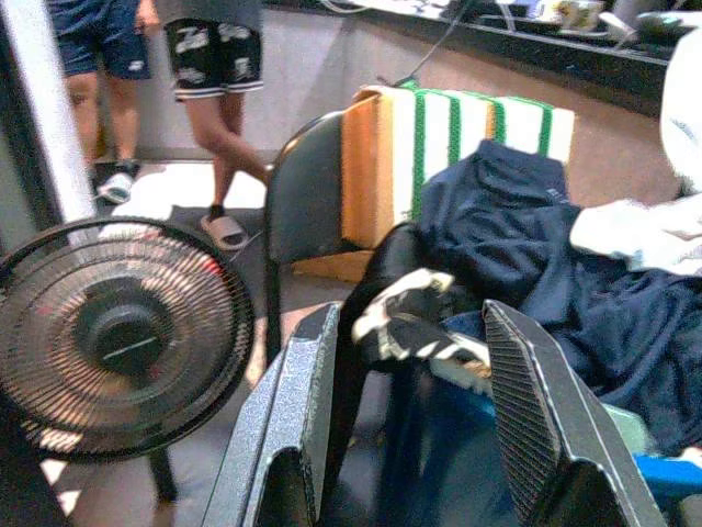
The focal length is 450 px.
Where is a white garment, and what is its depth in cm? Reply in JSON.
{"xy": [659, 236], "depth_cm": 32.1}
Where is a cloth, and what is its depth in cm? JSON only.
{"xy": [498, 216], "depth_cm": 40.3}
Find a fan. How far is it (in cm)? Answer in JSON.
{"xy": [127, 326], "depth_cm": 56.6}
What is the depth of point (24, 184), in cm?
95.3
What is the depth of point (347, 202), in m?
0.53
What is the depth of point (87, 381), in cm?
56.8
